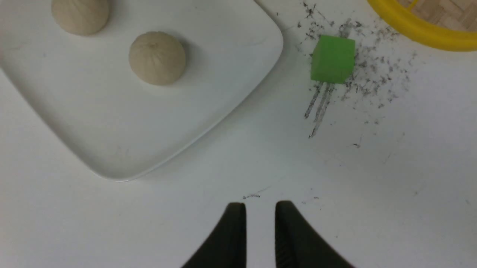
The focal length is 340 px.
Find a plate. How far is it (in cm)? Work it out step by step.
Location: (111, 130)
Opposite edges: (18, 90), (252, 90)
Size in pixels = 252 - 18 = 234 px
Physical size ≈ 22.8 cm
Distance from the camera = focal length * physical size / size in pixels = 340 * 22.8 / 234 = 33.1 cm
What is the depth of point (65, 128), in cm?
32.3
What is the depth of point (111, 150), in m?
0.32
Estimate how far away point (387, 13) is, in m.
0.38
